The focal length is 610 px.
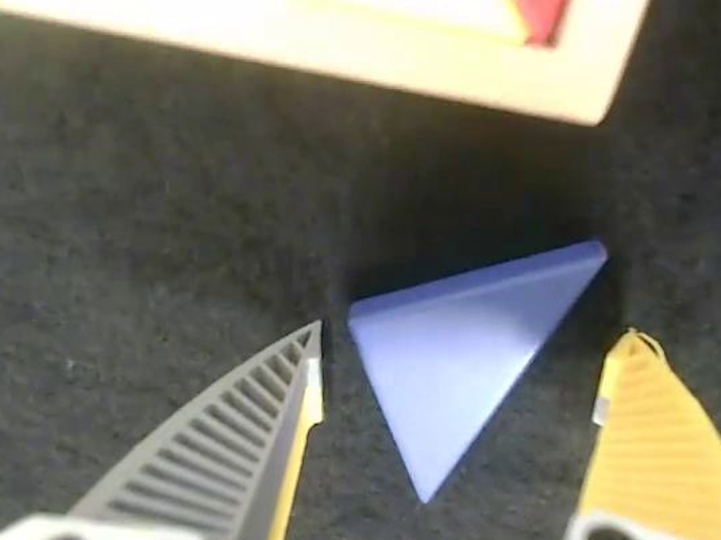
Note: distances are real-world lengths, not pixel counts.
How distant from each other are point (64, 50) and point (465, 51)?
0.076 m

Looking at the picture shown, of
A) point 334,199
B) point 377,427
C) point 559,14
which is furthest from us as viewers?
point 377,427

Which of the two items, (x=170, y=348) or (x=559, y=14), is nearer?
(x=559, y=14)

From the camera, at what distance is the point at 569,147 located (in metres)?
0.110

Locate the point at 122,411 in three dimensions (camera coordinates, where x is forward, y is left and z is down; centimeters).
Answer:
(15.8, 6.0, 3.6)

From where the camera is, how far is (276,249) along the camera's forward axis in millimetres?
128

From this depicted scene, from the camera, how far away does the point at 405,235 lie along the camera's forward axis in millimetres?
122

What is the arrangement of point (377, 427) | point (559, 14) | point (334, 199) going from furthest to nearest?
1. point (377, 427)
2. point (334, 199)
3. point (559, 14)

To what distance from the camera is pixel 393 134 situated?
4.44 inches

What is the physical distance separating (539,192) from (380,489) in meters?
0.083

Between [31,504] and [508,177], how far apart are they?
6.46 inches

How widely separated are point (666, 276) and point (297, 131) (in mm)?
75

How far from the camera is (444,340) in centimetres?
12.6

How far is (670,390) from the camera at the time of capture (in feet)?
0.344

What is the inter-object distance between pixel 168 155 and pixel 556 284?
8.1 centimetres

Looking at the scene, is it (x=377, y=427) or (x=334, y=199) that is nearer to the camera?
(x=334, y=199)

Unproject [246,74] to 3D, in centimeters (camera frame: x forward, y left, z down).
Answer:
(11.2, 2.1, -3.6)

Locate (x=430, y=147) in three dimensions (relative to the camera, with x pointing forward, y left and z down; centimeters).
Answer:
(11.3, -1.3, -2.3)

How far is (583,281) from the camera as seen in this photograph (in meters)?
0.117

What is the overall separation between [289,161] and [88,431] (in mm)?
97

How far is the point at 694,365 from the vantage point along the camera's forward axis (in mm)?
124

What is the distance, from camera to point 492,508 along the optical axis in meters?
0.150

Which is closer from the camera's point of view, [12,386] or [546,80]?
[546,80]
